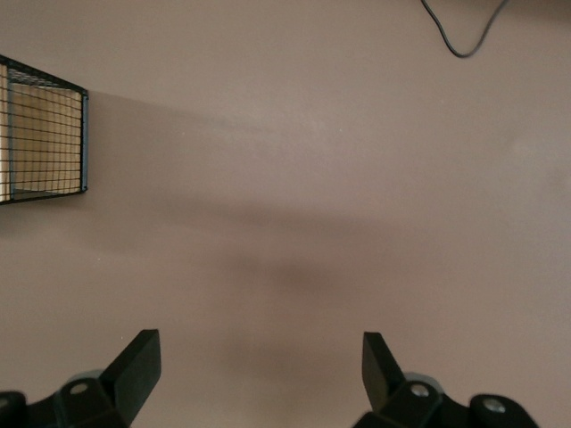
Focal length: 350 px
What's the distance from my viewpoint to the spot at [316, 218]? A rough figure will do.
Roughly 0.55 meters.
What's the distance to the spot at [316, 341] from the camera position? A rough figure will do.
0.58 meters or so.
More than 0.3 meters between the camera and the spot at [167, 279]? Yes or no?
yes
For this image, is the spot at [500, 54] less than 0.2 meters away from the camera? Yes or no?
no
Estimate the camera's range to the spot at [407, 333]. A rough figure will do.
About 0.58 meters.
